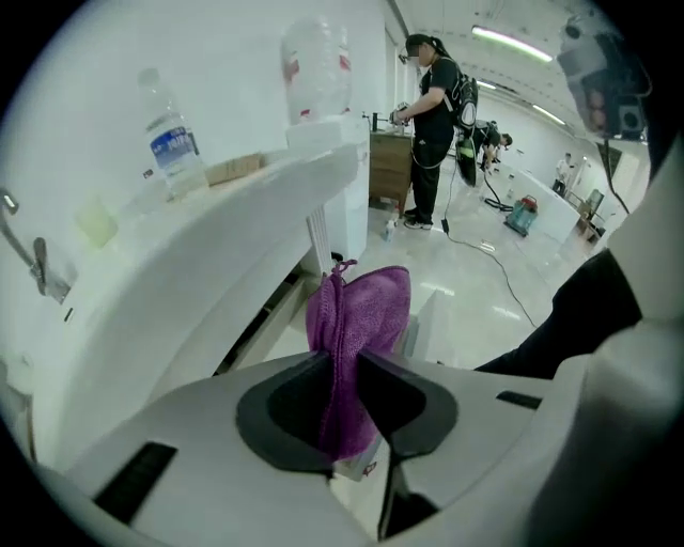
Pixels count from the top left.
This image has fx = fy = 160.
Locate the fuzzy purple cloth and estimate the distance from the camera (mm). <361, 311>, 117 mm
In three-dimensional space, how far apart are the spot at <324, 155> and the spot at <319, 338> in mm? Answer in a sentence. Measured in 3D, the distance from the spot at <324, 155> to the spot at <319, 338> is 167 mm.
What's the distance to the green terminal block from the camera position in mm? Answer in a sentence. I can't find the green terminal block in this picture.
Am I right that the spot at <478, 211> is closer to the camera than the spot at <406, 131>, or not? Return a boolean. False
